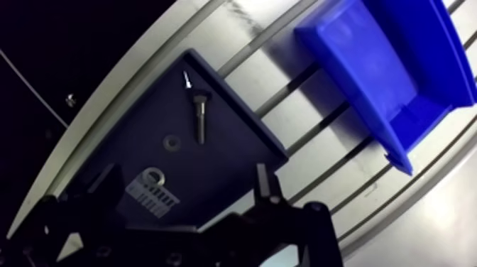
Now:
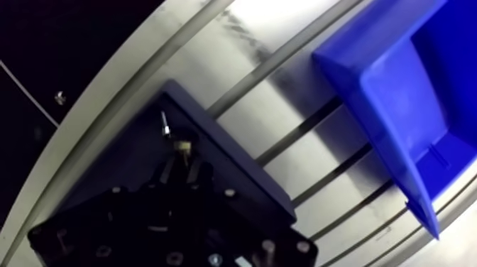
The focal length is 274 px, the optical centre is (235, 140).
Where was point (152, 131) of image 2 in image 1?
[175, 89]
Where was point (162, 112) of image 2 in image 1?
[184, 71]
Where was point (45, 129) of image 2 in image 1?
[54, 132]
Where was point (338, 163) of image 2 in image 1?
[322, 118]
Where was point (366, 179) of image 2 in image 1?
[348, 133]
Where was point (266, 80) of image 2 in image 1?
[260, 49]
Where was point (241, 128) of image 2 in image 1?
[242, 86]
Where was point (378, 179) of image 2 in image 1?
[359, 133]
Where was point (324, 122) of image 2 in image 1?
[307, 82]
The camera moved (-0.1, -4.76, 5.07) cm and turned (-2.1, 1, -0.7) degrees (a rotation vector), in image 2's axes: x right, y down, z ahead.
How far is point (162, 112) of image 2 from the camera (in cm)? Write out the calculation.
Same point in image 1: (184, 71)
Lens distortion: small
With the camera's turn undone = (184, 71) rotated by (2.1, -1, 0.7) degrees = (179, 59)
Disparity in y = 59 - 112 = -53 px
Pixels from centre = 59 - 140 = -81 px
Depth = (focal length * move down - pixels from centre * move ahead) / disparity = (274 * (-4.76) - (-81) * 5.07) / (-53) = (-1304.24 - (-410.67)) / (-53) = -893.57 / (-53) = 16.9 cm
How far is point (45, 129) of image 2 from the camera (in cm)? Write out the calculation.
Same point in image 1: (54, 132)
Lens distortion: too large to triangulate
Depth: about 113.4 cm
